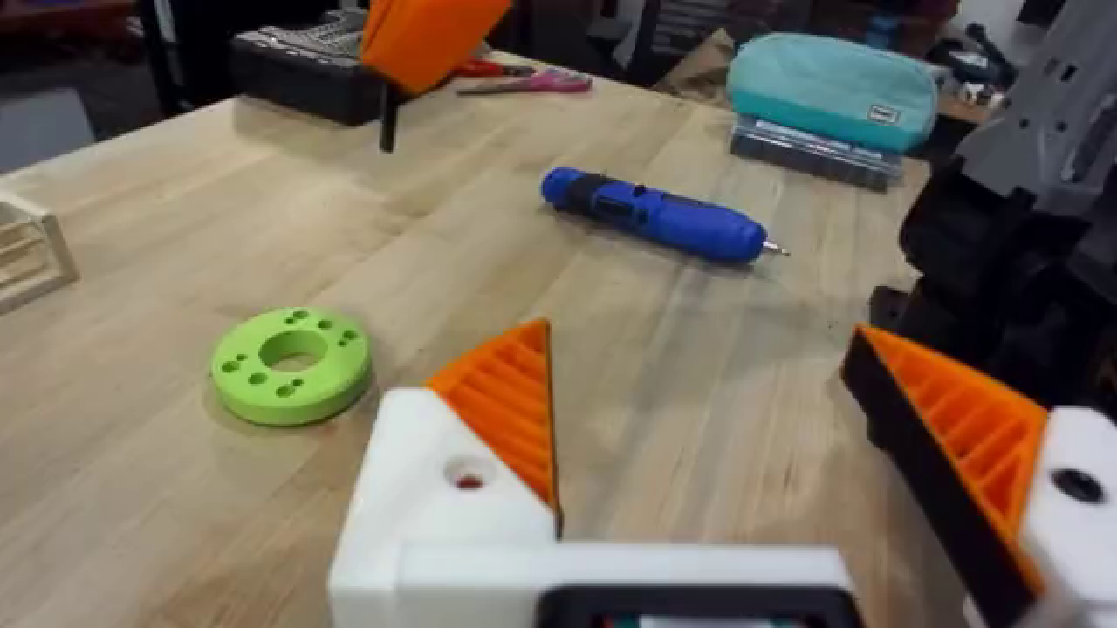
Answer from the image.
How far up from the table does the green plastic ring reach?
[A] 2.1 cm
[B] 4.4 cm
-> A
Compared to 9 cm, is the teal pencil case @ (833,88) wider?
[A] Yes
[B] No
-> A
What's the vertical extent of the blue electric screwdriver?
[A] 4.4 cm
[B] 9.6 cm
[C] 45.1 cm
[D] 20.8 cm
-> A
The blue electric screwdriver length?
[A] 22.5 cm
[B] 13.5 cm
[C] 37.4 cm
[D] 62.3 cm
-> A
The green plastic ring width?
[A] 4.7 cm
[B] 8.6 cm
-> B
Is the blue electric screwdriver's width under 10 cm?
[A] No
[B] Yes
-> B
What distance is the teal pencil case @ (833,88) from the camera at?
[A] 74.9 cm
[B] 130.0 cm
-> A
